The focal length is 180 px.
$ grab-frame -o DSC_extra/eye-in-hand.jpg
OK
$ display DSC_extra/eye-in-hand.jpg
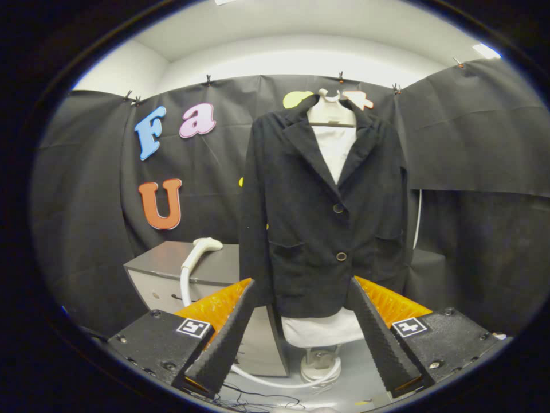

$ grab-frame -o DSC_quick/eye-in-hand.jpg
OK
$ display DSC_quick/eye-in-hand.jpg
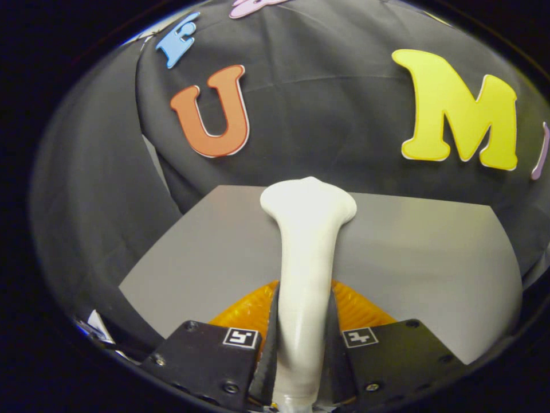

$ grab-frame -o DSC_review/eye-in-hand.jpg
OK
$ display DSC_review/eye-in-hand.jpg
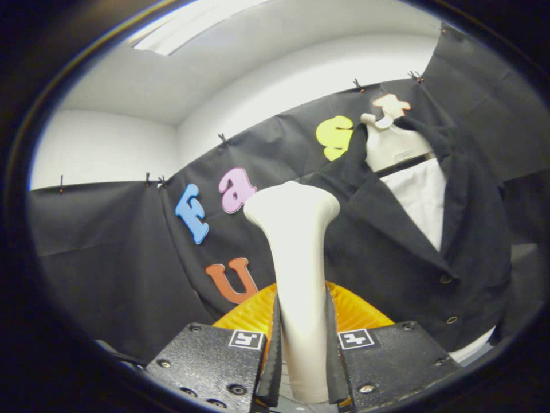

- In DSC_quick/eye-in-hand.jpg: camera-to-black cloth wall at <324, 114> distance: 34.3 cm
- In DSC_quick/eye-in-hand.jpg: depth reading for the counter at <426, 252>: 11.7 cm
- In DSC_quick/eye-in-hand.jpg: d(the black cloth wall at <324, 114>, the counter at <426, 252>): 35.7 cm
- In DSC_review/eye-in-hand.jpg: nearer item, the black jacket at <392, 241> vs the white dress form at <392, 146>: the black jacket
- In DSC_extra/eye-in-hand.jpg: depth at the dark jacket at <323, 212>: 38.3 cm
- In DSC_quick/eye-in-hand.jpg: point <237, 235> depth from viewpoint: 20.7 cm
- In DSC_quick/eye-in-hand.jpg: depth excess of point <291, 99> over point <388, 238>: 19.7 cm
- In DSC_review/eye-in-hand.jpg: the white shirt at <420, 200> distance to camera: 22.5 cm
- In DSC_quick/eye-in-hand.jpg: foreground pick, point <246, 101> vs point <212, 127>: point <246, 101>
